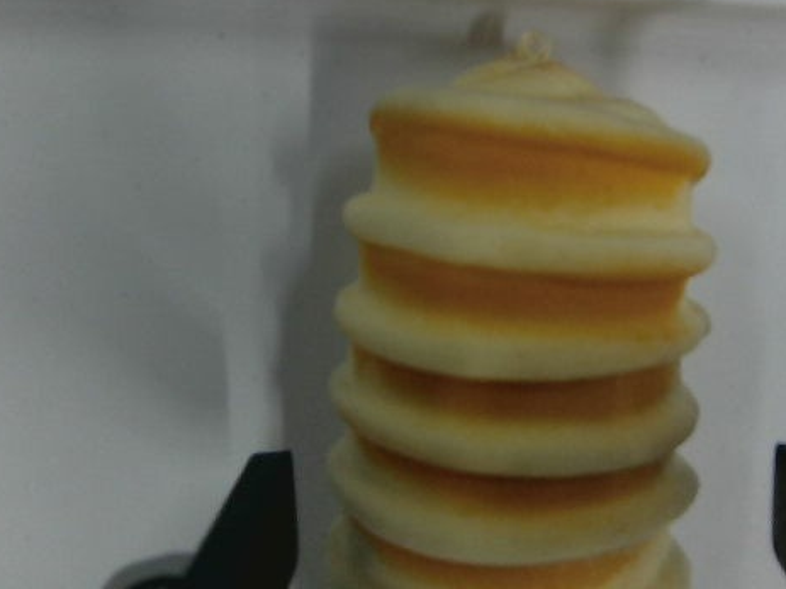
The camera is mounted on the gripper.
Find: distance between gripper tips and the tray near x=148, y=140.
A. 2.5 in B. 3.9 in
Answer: B.
